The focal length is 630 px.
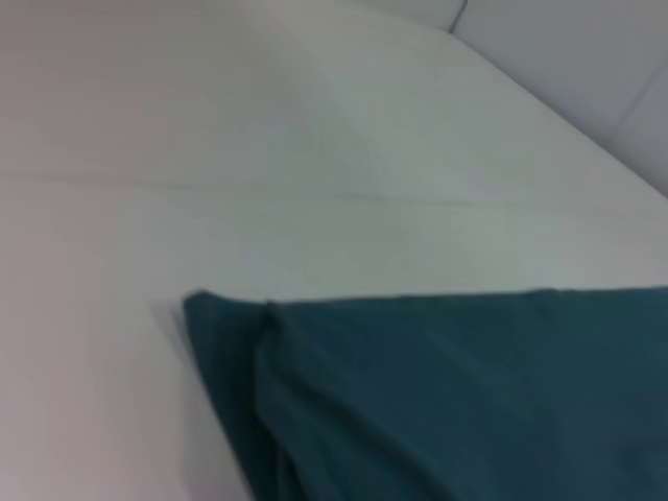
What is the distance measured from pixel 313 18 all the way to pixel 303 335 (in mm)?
690

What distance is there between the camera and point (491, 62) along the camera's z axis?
117.9 centimetres

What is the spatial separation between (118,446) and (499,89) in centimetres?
92.6

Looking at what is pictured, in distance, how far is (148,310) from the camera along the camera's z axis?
31.7cm

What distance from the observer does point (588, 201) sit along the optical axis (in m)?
0.749

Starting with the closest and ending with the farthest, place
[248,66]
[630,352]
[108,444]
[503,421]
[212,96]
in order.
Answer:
[108,444] → [503,421] → [630,352] → [212,96] → [248,66]

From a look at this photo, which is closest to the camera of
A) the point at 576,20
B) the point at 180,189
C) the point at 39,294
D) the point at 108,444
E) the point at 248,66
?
the point at 108,444

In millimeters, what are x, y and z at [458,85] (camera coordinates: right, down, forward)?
(194, -251, 942)

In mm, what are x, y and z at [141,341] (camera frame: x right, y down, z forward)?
(-87, 41, 299)

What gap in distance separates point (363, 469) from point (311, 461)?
2.6 centimetres

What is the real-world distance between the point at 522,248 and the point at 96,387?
40.2cm

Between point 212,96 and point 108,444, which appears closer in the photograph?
point 108,444

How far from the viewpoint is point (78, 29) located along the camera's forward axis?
55.4 centimetres

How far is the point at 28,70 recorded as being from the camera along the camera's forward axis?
1.517 ft

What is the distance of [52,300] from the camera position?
0.976 feet

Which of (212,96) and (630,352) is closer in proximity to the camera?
(630,352)

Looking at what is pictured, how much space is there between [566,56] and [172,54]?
0.730m

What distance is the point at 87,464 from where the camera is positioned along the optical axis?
24.1cm

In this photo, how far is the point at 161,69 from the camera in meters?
0.557

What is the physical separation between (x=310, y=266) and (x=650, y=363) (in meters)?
0.276

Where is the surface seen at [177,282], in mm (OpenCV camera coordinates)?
(-80, 15, 342)

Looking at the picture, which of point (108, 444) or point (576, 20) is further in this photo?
point (576, 20)

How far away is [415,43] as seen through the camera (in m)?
1.056
